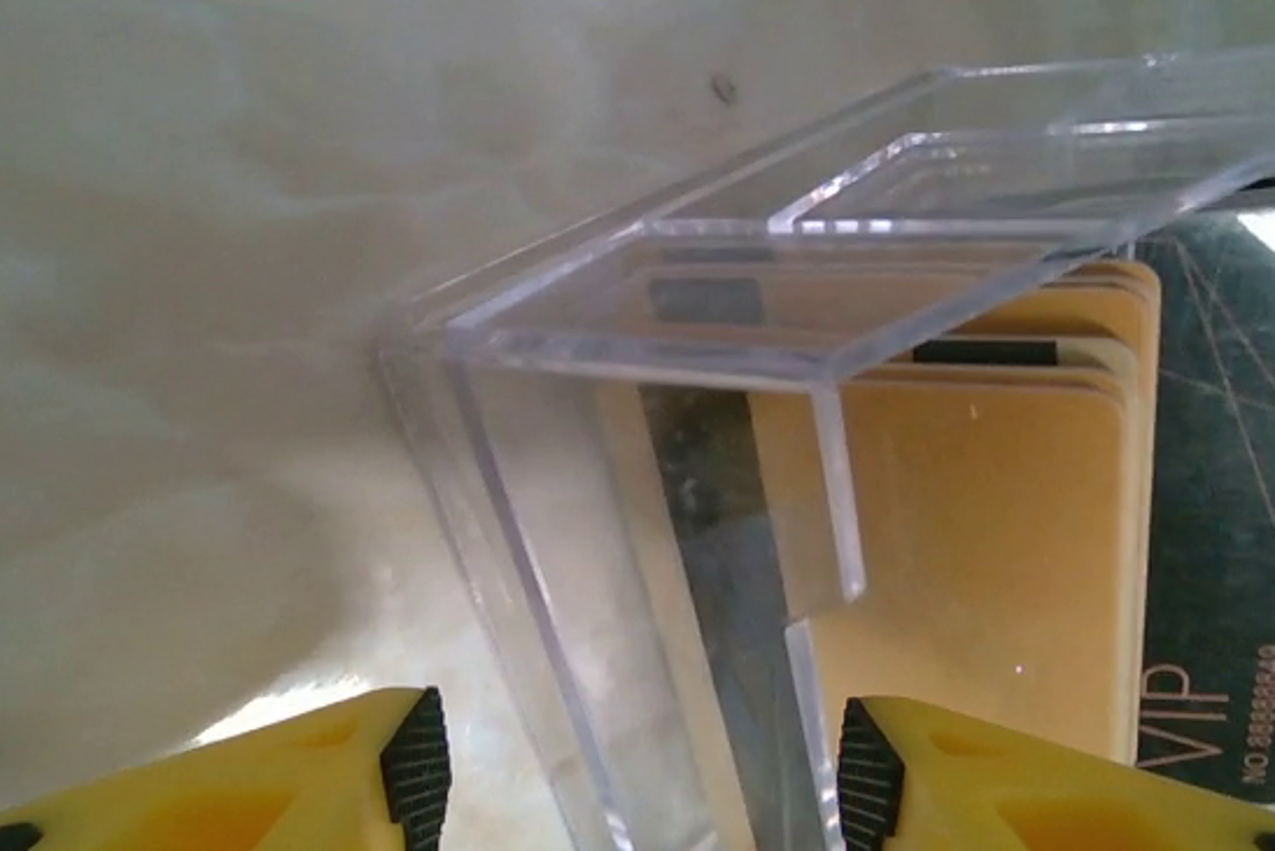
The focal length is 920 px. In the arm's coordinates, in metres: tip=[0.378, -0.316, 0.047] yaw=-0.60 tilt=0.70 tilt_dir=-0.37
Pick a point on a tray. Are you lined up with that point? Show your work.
Tray: pixel (583, 605)
Where the gripper would land if lowered vertically: (500, 622)
Error right in the image ≈ 0.011 m
Error up in the image ≈ -0.001 m
Image right, in the arm's axes = (cos(yaw), sin(yaw)) = (cos(-0.60), sin(-0.60)) = (0.825, -0.565)
Image up, in the arm's axes = (-sin(yaw), cos(yaw)) = (0.565, 0.825)
Move = error right · image right + error up · image up = 0.011 · (0.825, -0.565) + (-0.001) · (0.565, 0.825) = (0.009, -0.007) m
Target = tip + move = (0.378, -0.316) + (0.009, -0.007) = (0.387, -0.323) m
Distance to move = √(0.009² + (-0.007)²) = 0.011 m
Lined up (within 0.02 m)? 0.011 < 0.02, so yes
